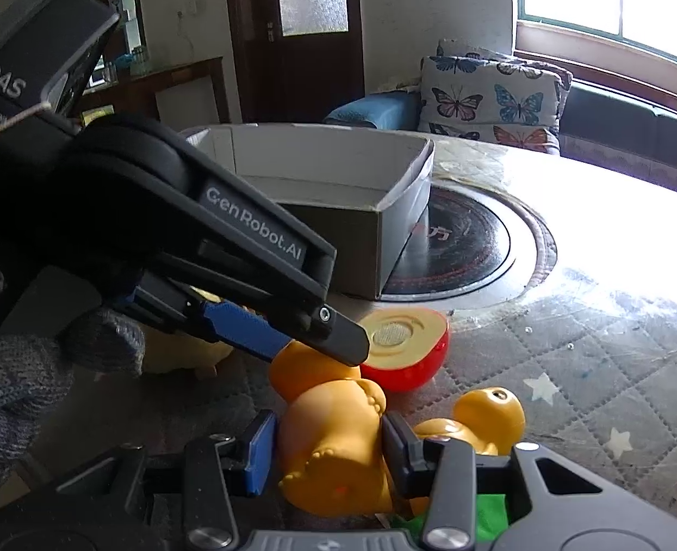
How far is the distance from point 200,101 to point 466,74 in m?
1.815

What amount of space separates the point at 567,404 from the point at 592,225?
268mm

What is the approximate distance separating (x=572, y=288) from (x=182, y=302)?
0.286m

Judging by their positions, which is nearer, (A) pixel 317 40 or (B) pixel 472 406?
(B) pixel 472 406

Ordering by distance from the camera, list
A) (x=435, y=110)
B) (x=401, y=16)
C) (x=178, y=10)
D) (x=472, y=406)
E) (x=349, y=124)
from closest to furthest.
(x=472, y=406) < (x=349, y=124) < (x=435, y=110) < (x=401, y=16) < (x=178, y=10)

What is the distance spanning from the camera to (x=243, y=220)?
0.444 ft

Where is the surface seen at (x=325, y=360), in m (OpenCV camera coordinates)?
(-0.005, 0.035, 0.164)

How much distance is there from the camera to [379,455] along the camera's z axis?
116 millimetres

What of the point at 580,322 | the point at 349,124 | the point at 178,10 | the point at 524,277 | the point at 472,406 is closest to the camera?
the point at 472,406

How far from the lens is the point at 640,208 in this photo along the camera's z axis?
427 millimetres

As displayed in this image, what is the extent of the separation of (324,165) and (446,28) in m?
1.757

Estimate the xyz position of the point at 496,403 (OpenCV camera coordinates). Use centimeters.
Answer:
(7.2, 5.6, 16.7)

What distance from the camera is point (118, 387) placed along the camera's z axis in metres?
0.229

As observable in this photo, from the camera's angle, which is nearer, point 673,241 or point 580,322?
point 580,322

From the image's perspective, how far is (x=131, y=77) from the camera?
2.133 metres

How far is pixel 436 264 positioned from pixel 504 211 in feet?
0.463

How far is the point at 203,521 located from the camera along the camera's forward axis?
5.5 cm

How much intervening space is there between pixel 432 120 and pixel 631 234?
1.364m

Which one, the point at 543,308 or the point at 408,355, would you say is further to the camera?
the point at 543,308

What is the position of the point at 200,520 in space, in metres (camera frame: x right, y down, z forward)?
(-0.023, 0.040, 0.055)

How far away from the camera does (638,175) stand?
1432 mm

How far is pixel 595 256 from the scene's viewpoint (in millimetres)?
329

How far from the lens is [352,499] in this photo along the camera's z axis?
11.3cm
